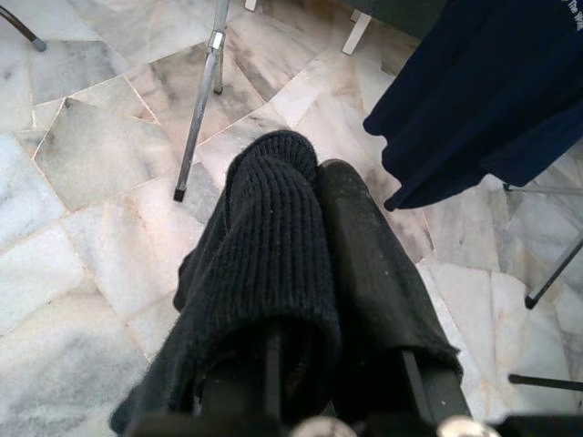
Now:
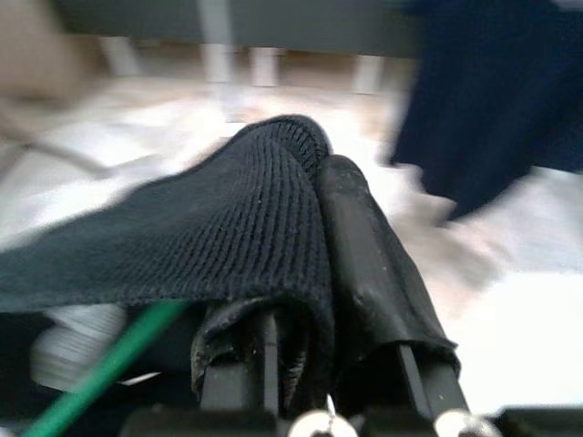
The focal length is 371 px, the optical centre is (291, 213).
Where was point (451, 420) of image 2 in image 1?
on the gripper
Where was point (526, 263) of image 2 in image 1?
[445, 254]
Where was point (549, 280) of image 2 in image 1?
[458, 273]
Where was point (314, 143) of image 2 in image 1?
on the gripper
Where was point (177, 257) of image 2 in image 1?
on the gripper
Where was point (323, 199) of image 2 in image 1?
on the gripper
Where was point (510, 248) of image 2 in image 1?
[436, 237]
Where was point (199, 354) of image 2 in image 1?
on the gripper
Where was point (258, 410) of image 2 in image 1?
on the gripper
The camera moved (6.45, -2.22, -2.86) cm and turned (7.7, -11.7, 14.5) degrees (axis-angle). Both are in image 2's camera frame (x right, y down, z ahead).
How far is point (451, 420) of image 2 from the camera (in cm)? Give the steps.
In image 1: it moves with the camera, so can't triangulate
Estimated depth: about 5.8 cm
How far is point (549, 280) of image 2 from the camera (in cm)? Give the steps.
In image 1: (458, 273)
Lens distortion: small
Without the rotation = (458, 273) rotated by (-7.7, 11.7, -14.5) degrees = (584, 275)
Parallax in x = 584 - 549 = 35 px
Pixels from centre = 584 - 291 = 293 px
Depth = (focal length * move right - pixels from centre * move ahead) / parallax = (371 * 6.45 - 293 * (-2.86)) / 35 = (2392.95 - (-837.98)) / 35 = 3230.93 / 35 = 92.3 cm
